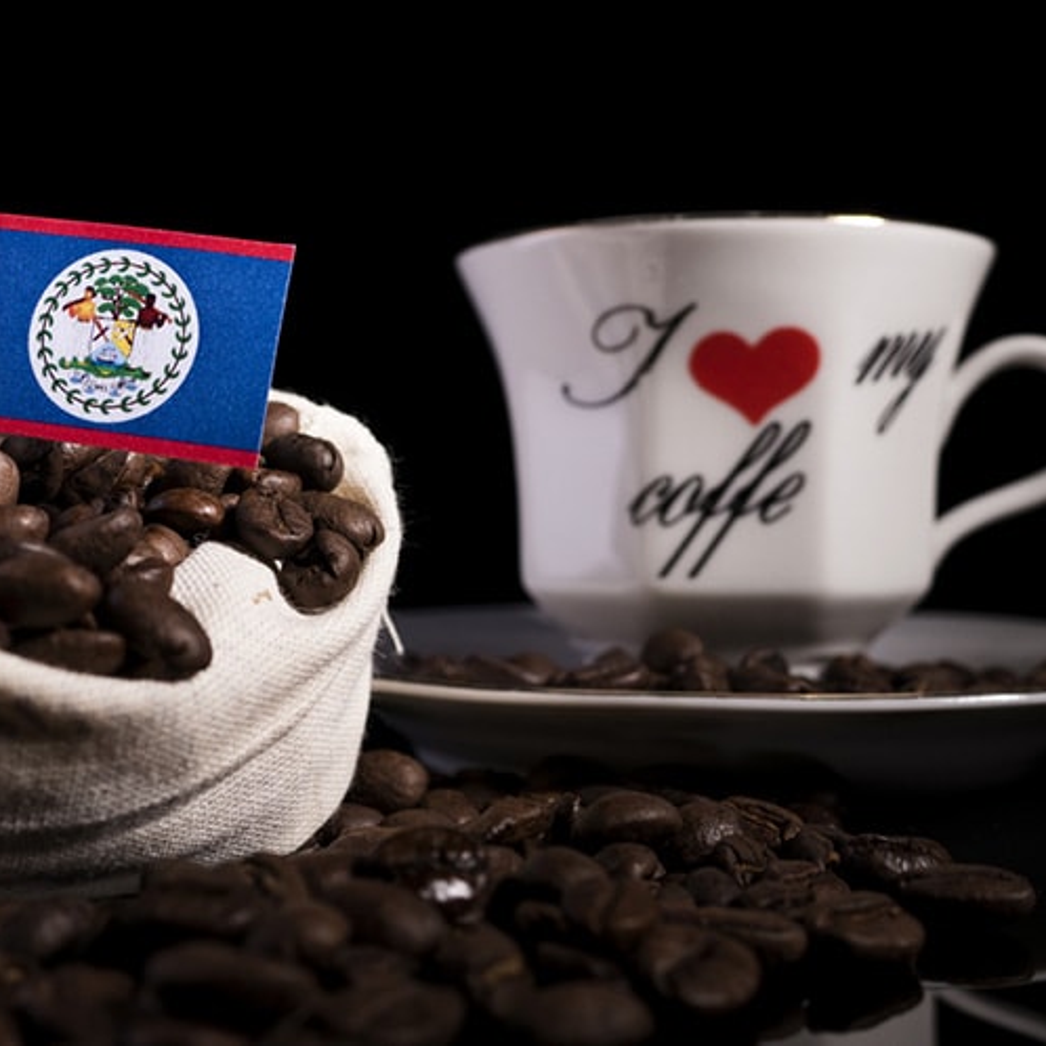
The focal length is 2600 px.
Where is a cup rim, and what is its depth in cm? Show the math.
Position in the image: (731, 217)
Endpoints: (463, 250), (984, 234)
Size in pixels = sqrt((984 - 463)**2 + (250 - 234)**2) = 521 px
Actual size ~ 8.5 cm
Depth = focal length * actual size / size in pixels = 2600 * 8.5 / 521 = 42.4 cm
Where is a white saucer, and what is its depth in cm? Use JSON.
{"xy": [782, 719], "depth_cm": 36.3}
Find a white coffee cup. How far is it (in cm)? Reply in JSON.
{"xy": [746, 421], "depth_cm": 42.6}
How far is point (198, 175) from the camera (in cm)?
54.9
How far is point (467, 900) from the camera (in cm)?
31.0
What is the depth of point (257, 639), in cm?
32.4
